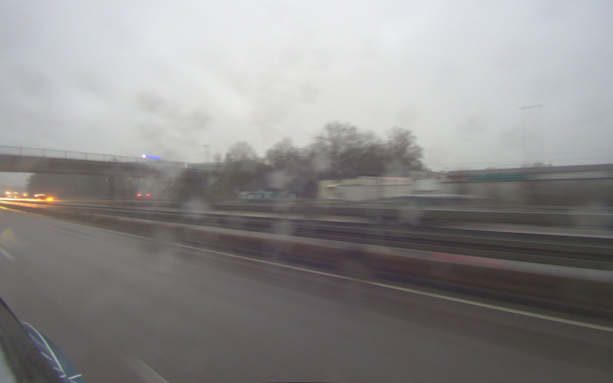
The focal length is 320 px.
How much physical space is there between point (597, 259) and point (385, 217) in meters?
3.20

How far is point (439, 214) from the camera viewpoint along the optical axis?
18.7 ft

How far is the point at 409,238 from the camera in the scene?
5993 millimetres

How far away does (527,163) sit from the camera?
2436 centimetres

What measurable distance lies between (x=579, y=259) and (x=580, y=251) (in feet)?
0.37

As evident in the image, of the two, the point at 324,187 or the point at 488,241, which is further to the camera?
the point at 324,187

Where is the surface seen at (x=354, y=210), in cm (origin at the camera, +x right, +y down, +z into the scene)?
(113, 42, 689)

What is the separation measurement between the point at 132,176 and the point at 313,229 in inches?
2187

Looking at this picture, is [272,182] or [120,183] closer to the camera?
[272,182]

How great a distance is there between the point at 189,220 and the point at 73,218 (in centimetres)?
1353

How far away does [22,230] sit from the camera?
13.9 metres

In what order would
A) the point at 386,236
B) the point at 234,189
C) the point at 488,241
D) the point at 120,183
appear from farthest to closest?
the point at 234,189 > the point at 120,183 > the point at 386,236 > the point at 488,241

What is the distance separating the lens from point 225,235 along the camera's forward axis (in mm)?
11033

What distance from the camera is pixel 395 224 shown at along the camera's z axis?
6886 millimetres

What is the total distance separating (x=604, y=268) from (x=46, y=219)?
2740 centimetres

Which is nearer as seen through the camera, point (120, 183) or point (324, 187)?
point (324, 187)

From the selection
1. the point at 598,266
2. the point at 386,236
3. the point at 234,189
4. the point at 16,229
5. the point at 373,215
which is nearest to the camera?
the point at 598,266

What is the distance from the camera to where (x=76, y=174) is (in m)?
53.0

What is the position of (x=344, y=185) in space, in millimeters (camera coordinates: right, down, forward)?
(4800, -540, 35891)

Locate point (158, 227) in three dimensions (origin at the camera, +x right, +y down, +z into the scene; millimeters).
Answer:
(-6327, 1596, 14094)

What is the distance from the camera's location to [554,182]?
24109mm

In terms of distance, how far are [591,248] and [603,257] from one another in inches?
6.1

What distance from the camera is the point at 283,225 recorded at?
8.08m
